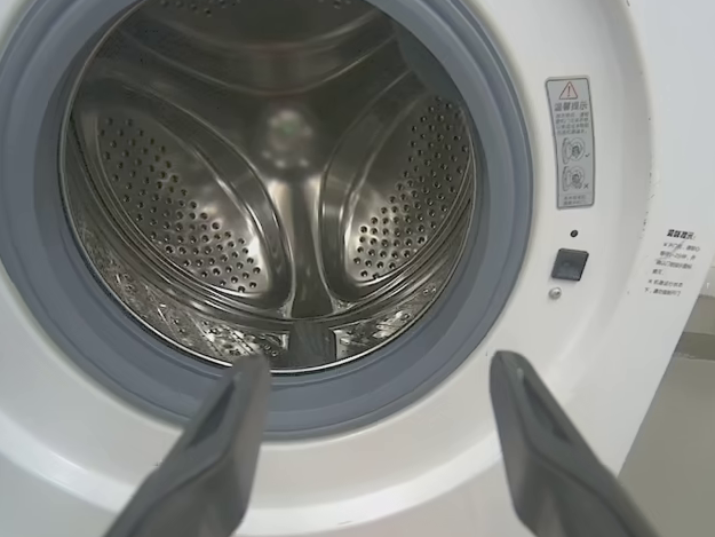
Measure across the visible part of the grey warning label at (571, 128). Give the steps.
Physical size ≈ 8.3 cm
Edge pixels: (567, 78), (578, 208)
Size in the image = sqrt((578 - 567)^2 + (208 - 78)^2) = 130 px
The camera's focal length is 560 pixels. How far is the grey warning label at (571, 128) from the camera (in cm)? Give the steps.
Depth = focal length * physical size / size in the image = 560 * 8.3 / 130 = 35.8 cm
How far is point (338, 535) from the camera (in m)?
0.443
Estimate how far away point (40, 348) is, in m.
0.369
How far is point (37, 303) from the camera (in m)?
0.353
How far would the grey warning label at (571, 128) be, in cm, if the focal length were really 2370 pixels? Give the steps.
Depth = focal length * physical size / size in the image = 2370 * 8.3 / 130 = 151.3 cm
